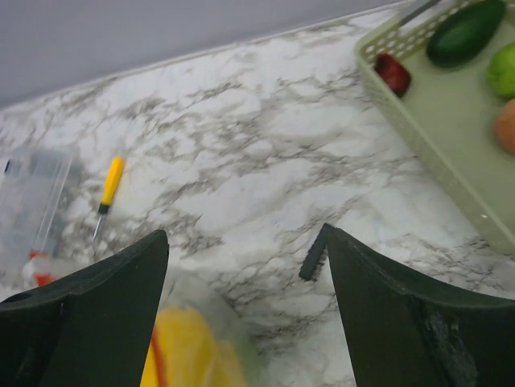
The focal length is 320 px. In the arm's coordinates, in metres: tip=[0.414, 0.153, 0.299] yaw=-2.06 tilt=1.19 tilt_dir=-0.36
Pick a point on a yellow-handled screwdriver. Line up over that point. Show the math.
Yellow-handled screwdriver: at (113, 177)
Going straight down, the gripper lands at: (323, 271)
Gap right in the picture ≈ -0.332 m
Gap up in the picture ≈ 0.161 m
Picture right, in the arm's axes = (cos(yaw), sin(yaw)) = (cos(-2.06), sin(-2.06)) = (-0.470, -0.883)
Picture up, in the arm's axes = (-sin(yaw), cos(yaw)) = (0.883, -0.470)
Move = gap right × picture right + gap up × picture up = -0.332 × (-0.470, -0.883) + 0.161 × (0.883, -0.470) = (0.298, 0.217) m
New position = tip + move = (0.414, 0.153) + (0.298, 0.217) = (0.712, 0.370) m
Distance to move = √(0.298² + 0.217²) = 0.369 m
Lined up before moving (within 0.02 m)? 0.369 ≥ 0.02, so no
